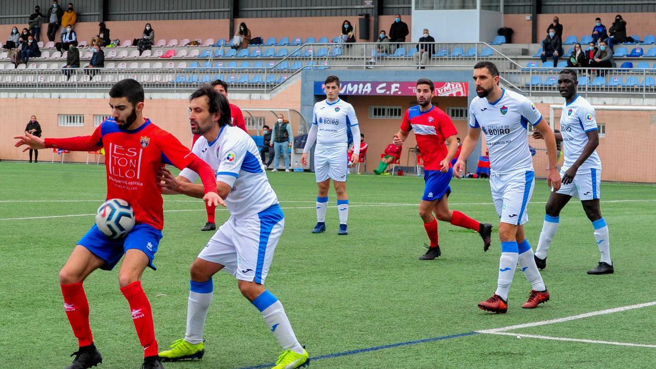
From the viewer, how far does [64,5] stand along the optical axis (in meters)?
50.5

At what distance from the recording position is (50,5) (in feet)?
167

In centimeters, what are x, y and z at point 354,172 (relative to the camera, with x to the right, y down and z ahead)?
(102, -46, 3522)

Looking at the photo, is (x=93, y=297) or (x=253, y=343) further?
(x=93, y=297)

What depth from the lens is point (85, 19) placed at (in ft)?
163

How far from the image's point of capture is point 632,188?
1051 inches

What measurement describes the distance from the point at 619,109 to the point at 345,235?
1627 centimetres

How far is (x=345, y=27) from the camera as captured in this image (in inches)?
1532

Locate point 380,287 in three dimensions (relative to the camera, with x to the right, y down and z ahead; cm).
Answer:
(51, 101, 894)

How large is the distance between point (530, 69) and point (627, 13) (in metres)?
8.29

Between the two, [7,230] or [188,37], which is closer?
[7,230]

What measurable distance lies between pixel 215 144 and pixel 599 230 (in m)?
5.73

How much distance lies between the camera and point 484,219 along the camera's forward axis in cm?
1619

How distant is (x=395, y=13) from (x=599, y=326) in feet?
118

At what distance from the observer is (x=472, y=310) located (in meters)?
7.77

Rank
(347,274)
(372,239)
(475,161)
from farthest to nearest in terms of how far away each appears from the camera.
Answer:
1. (475,161)
2. (372,239)
3. (347,274)

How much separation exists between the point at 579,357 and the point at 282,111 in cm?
3013

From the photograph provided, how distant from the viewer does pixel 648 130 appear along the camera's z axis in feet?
95.0

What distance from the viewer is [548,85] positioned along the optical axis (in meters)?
31.2

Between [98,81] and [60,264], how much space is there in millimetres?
31802

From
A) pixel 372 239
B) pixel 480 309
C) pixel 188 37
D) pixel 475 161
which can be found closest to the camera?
pixel 480 309

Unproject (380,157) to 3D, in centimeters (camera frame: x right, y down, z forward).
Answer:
(208, -107, 3641)

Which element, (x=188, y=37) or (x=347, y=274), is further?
(x=188, y=37)
